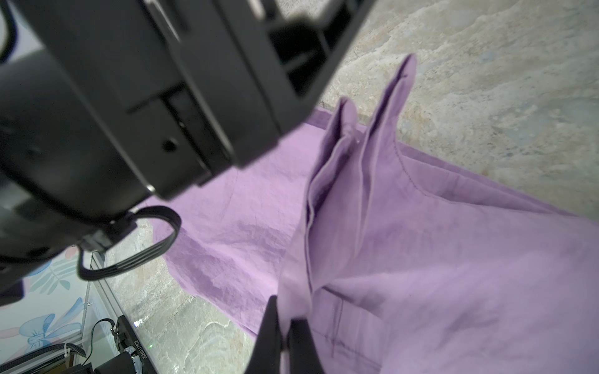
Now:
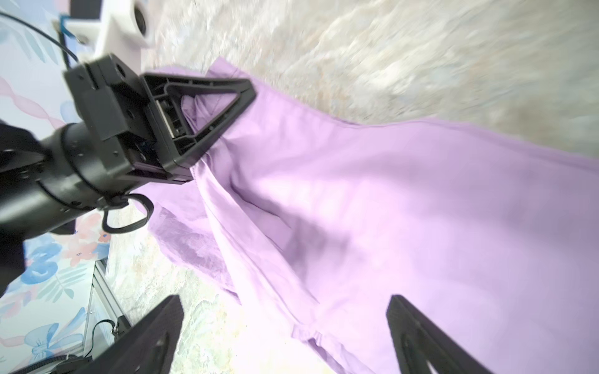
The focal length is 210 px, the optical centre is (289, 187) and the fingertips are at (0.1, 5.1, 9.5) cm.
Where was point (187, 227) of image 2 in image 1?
[200, 247]
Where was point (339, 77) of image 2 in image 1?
[415, 91]
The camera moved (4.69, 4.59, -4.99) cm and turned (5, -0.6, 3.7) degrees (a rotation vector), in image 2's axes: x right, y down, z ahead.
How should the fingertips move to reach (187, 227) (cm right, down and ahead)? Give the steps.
Same point in image 1: (200, 247)
Lens distortion: small
With the camera's turn undone = (200, 247) rotated by (-5, 0.6, -3.7) degrees = (205, 273)
Parallax in y = 273 − 227 = 46 px
Pixels from centre = 273 − 187 = 86 px
Depth = (focal length × move down − pixels from centre × move ahead) / parallax = (210 × 4.59 − 86 × (-4.99)) / 46 = (963.9 − (-429.14)) / 46 = 1393.04 / 46 = 30.3 cm
Right of the camera ≈ -14.5 cm
Down from the camera ≈ 5.4 cm
Offset = (right, down, depth) − fingertips = (-14.5, 5.4, 30.3) − (0.1, 5.1, 9.5) = (-14.6, 0.3, 20.8) cm
Would closing now pinch that exact spot? no
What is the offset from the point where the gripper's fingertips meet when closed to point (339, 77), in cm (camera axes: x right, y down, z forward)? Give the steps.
Same point in image 1: (415, 91)
Lens distortion: small
With the camera's turn undone = (415, 91) rotated by (-5, 0.6, -3.7) degrees = (408, 104)
Parallax in x = 408 − 339 = 69 px
Pixels from centre = 408 − 289 = 119 px
Depth = (focal length × move right − pixels from centre × move ahead) / parallax = (210 × 4.69 − 119 × (-4.99)) / 69 = (984.9 − (-593.81)) / 69 = 1578.71 / 69 = 22.9 cm
Right of the camera ≈ 5.5 cm
Down from the camera ≈ -11.1 cm
Offset = (right, down, depth) − fingertips = (5.5, -11.1, 22.9) − (0.1, 5.1, 9.5) = (5.4, -16.2, 13.4) cm
Would closing now pinch that exact spot? no
